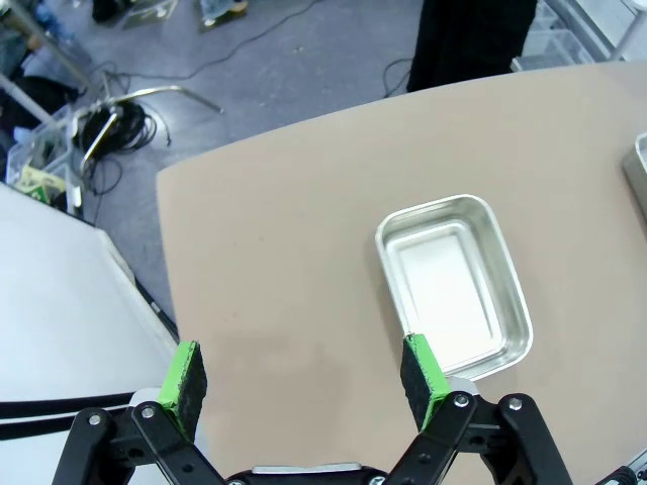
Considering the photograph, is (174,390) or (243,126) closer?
(174,390)

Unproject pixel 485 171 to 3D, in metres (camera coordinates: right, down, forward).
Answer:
(0.209, -0.097, 0.410)

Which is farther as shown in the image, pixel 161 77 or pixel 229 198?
pixel 161 77

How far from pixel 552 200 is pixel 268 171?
0.363 m

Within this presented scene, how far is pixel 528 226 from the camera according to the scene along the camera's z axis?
39.0 cm

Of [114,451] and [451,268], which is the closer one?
[114,451]

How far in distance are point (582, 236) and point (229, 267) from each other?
445 mm

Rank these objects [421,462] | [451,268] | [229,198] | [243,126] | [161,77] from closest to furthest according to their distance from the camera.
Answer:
[421,462] < [451,268] < [229,198] < [243,126] < [161,77]

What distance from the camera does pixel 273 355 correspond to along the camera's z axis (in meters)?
0.405

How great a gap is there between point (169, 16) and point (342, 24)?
0.996 m

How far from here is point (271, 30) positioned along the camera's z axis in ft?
5.040

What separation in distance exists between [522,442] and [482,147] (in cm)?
41.3

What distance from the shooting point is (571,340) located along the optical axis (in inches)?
14.05

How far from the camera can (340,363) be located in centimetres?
39.4

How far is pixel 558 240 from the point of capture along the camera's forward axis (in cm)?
38.1

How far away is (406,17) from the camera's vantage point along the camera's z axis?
4.854 ft

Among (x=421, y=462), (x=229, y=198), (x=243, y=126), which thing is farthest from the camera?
(x=243, y=126)

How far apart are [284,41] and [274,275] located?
1.477m

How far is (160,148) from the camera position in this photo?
4.771ft

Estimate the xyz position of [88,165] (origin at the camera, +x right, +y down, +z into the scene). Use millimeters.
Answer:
(-1084, -408, 1493)

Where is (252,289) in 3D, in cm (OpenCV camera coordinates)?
(-7.4, 4.6, 42.3)

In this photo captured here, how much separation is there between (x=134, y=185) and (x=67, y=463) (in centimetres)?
157.0

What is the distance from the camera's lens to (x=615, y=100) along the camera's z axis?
40.4 cm
